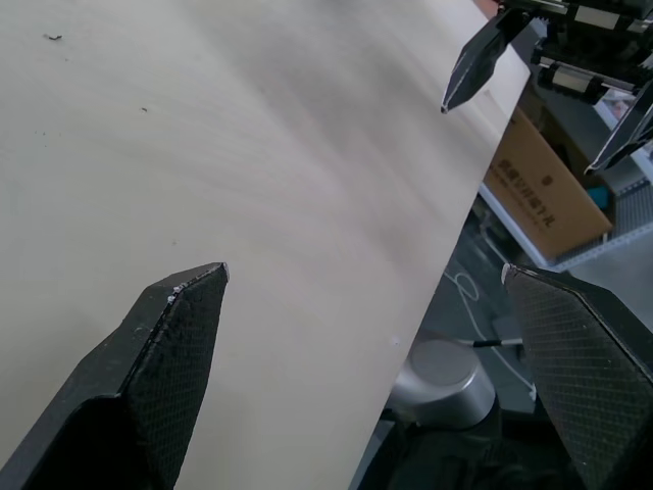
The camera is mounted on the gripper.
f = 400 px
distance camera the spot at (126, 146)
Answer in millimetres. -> approximately 145 millimetres
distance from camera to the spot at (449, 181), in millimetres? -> approximately 293 millimetres
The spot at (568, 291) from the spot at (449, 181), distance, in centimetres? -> approximately 22.7 centimetres
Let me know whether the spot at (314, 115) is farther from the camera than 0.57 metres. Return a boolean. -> false
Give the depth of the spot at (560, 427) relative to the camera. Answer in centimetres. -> approximately 7.7 centimetres
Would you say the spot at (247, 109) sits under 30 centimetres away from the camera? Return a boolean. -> true
